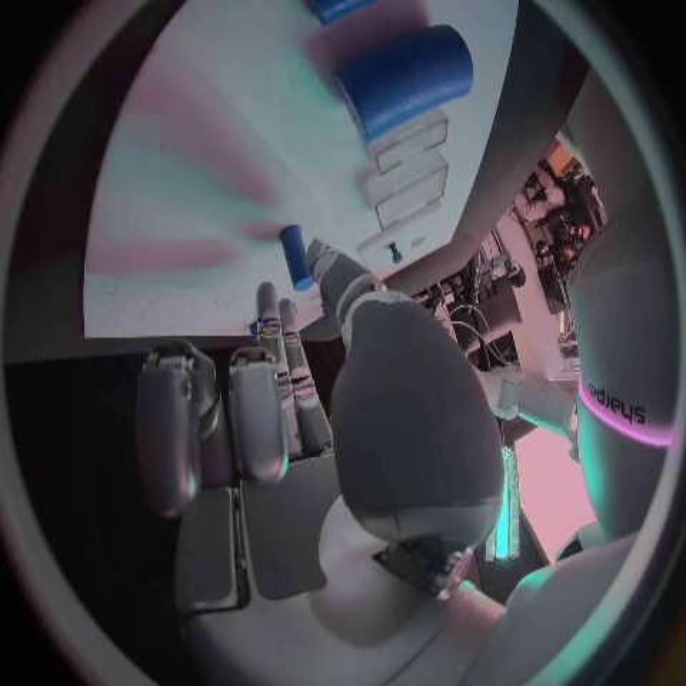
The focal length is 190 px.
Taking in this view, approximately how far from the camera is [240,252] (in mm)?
139

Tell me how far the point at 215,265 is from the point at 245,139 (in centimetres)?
9.2

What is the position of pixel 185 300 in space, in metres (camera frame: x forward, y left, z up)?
(0.154, 0.151, 0.033)

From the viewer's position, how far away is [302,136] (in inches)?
3.20

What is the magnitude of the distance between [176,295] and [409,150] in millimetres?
213

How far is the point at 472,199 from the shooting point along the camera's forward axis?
203mm

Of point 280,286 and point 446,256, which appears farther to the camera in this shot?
point 446,256

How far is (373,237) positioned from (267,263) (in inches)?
4.75

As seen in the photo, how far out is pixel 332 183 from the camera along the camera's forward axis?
0.395ft

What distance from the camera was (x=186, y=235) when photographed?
0.096 meters

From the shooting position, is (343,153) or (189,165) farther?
(343,153)

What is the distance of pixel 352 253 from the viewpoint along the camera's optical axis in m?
0.222

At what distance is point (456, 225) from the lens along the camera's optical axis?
265mm

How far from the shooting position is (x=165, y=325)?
16.5cm

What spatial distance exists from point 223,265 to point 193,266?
0.026 m

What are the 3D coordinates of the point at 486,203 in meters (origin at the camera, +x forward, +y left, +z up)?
(0.227, -0.243, 0.182)
